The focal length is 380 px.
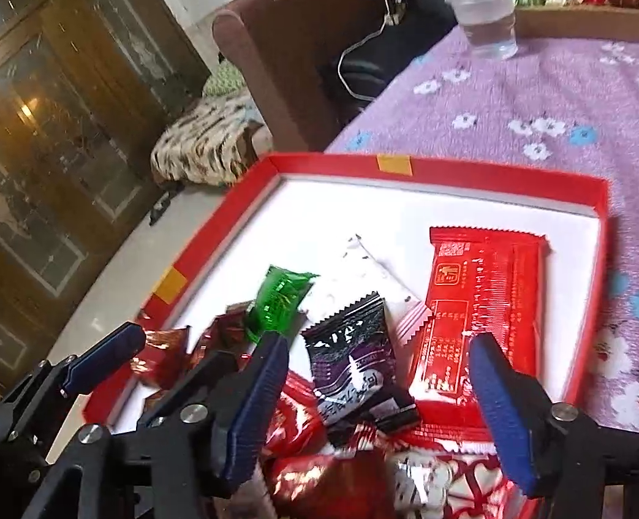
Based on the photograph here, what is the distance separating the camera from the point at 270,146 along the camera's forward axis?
1.522m

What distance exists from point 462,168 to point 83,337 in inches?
104.42

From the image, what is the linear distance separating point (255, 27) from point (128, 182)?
2156 mm

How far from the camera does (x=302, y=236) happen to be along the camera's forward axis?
0.265 m

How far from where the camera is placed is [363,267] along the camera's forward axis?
0.673ft

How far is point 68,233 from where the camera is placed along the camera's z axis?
2447 millimetres

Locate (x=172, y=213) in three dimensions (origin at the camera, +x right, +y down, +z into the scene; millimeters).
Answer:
(-1050, -310, 2520)

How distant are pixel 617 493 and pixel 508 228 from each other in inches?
5.88

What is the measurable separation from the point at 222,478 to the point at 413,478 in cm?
8.2

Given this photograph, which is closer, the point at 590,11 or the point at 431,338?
the point at 431,338

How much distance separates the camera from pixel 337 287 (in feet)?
0.672

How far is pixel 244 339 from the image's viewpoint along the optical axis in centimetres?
21.6

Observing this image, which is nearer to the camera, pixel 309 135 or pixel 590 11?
pixel 590 11

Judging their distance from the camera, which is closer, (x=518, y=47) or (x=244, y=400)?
(x=244, y=400)

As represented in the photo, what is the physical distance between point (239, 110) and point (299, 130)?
0.739 meters

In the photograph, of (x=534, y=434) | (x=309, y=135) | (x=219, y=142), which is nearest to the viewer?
(x=534, y=434)

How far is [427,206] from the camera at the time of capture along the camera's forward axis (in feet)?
0.746

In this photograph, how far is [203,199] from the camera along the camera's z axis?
2.355 m

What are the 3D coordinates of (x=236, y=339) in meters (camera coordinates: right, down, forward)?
(-0.050, 0.047, 0.215)

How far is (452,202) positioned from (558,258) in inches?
3.01

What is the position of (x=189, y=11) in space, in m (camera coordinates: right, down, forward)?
(-1.199, -2.060, 2.569)

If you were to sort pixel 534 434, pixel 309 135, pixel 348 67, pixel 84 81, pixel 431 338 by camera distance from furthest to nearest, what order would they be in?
pixel 84 81, pixel 309 135, pixel 348 67, pixel 431 338, pixel 534 434

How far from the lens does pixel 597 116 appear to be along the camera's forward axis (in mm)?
208
